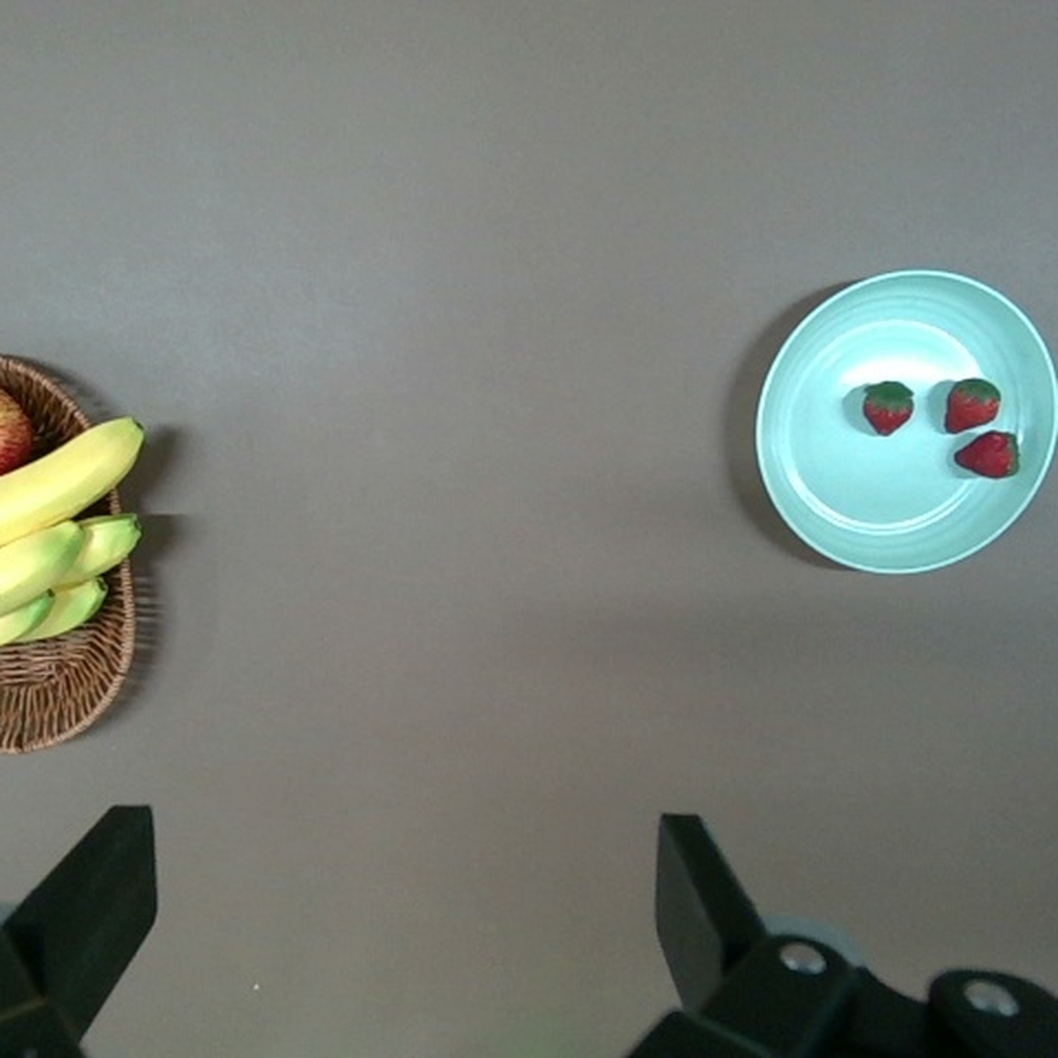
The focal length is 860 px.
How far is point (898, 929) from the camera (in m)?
0.64
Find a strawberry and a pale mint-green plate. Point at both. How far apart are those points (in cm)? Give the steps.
Strawberry: at (990, 452), depth ≈ 55.6 cm
Pale mint-green plate: at (887, 505), depth ≈ 58.6 cm
Offset across the image ≈ 6.4 cm
Depth offset = 58.6 − 55.6 = 3.0 cm
Straight-line distance = √(offset across the image² + depth offset²) = √(6.4² + 3.0²) = 7.1 cm
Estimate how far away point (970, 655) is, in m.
0.61
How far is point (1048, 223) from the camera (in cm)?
55.9
